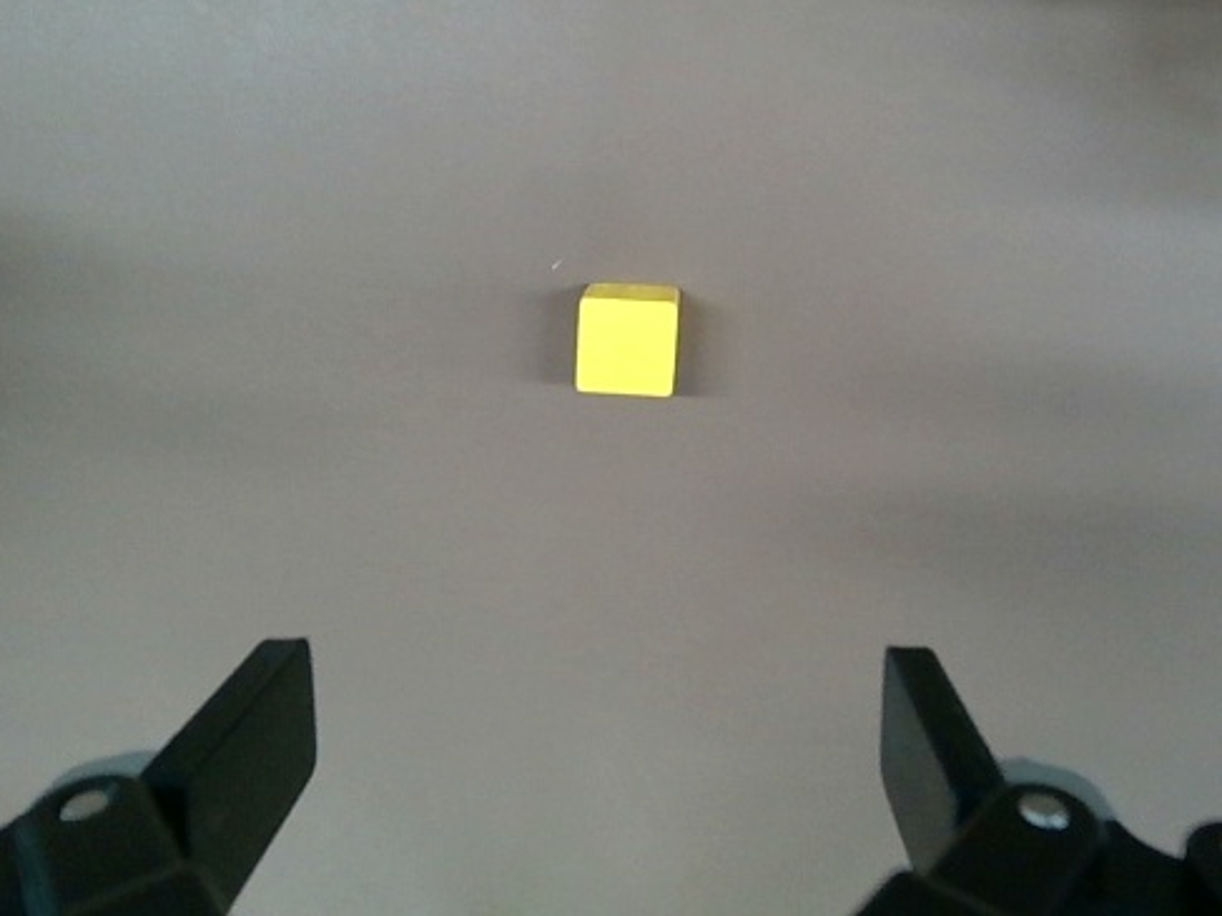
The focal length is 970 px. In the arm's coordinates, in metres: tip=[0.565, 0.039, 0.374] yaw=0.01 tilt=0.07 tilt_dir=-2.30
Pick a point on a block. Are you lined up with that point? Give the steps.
Block: at (628, 340)
Where the gripper would land: (671, 329)
Gap right in the image ≈ -0.022 m
Gap up in the image ≈ -0.005 m
Image right, in the arm's axes = (cos(yaw), sin(yaw)) = (cos(0.01), sin(0.01)) = (1.000, 0.010)
Image up, in the arm's axes = (-sin(yaw), cos(yaw)) = (-0.010, 1.000)
Move = gap right * image right + gap up * image up = -0.022 * (1.000, 0.010) + (-0.005) * (-0.010, 1.000) = (-0.022, -0.005) m
New position = tip + move = (0.565, 0.039) + (-0.022, -0.005) = (0.543, 0.034) m
Length of the move = sqrt((-0.022)^2 + (-0.005)^2) = 0.023 m
Lined up (within 0.02 m)? 0.023 >= 0.02, so no
